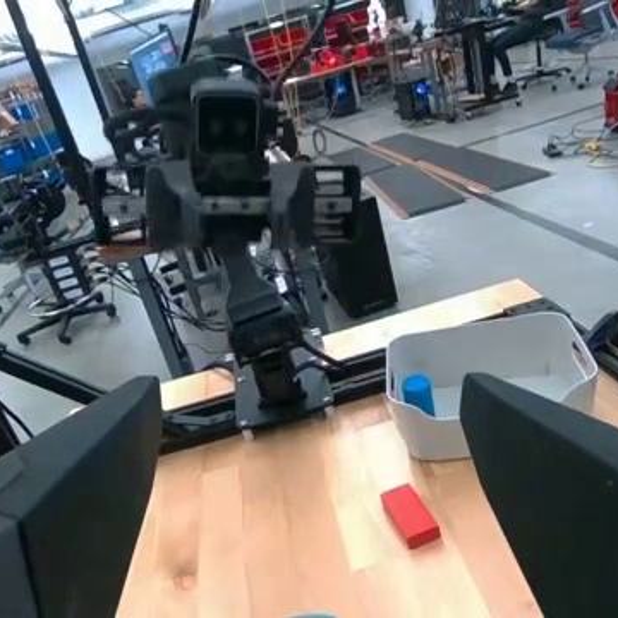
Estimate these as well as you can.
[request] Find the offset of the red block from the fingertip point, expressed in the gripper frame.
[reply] right: 12.0cm / down: 29.5cm / forward: 28.8cm
